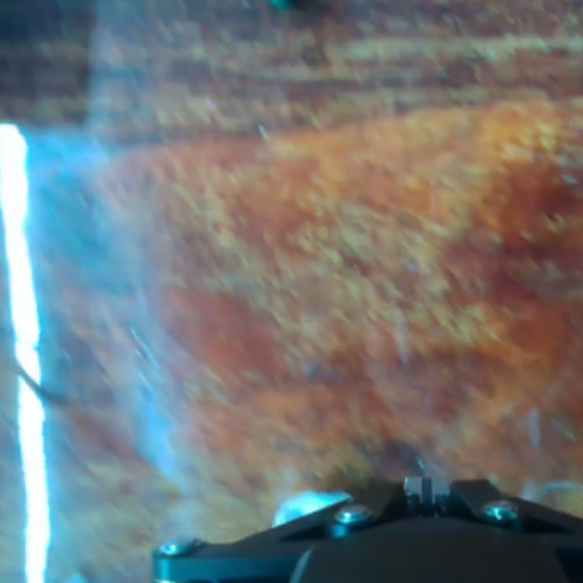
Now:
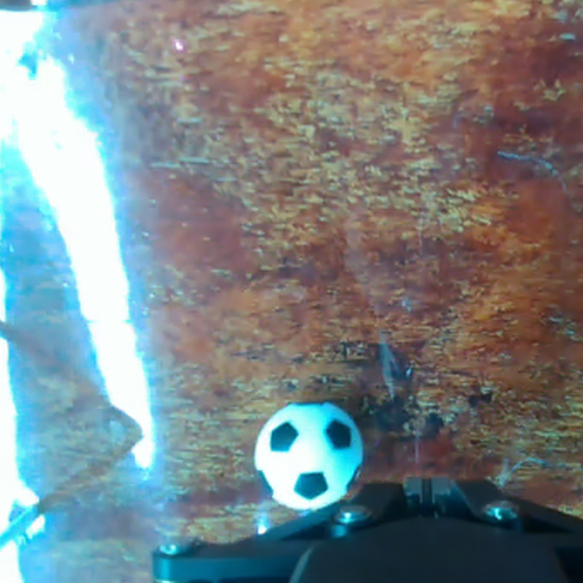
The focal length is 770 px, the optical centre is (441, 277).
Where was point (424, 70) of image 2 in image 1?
[439, 206]
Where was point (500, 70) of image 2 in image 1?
[507, 207]
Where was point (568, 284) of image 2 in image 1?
[567, 391]
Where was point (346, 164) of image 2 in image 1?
[367, 285]
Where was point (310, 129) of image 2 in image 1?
[335, 254]
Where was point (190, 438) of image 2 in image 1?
[223, 518]
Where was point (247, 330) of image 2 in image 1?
[275, 426]
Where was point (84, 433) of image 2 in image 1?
[127, 512]
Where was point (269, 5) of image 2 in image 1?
[301, 150]
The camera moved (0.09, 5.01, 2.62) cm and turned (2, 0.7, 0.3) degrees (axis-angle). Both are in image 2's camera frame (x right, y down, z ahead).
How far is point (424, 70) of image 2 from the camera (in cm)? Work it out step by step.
In image 1: (439, 206)
Lens distortion: small
With the camera's turn undone = (439, 206) rotated by (-2, -0.7, -0.3) degrees = (429, 233)
Disparity in y = 233 − 70 = 163 px
Pixels from centre = 233 − 277 = -44 px
Depth = (focal length × move down − pixels from centre × move ahead) ÷ disparity = (770 × 5.01 − (-44) × 2.62) ÷ 163 = (3857.7 − (-115.28)) ÷ 163 = 3972.98 ÷ 163 = 24.4 cm
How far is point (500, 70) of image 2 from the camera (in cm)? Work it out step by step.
In image 1: (507, 207)
Lens distortion: small
With the camera's turn undone = (507, 207) rotated by (-2, -0.7, -0.3) degrees = (497, 234)
Disparity in y = 234 − 70 = 164 px
Pixels from centre = 234 − 277 = -43 px
Depth = (focal length × move down − pixels from centre × move ahead) ÷ disparity = (770 × 5.01 − (-43) × 2.62) ÷ 164 = (3857.7 − (-112.66)) ÷ 164 = 3970.36 ÷ 164 = 24.2 cm
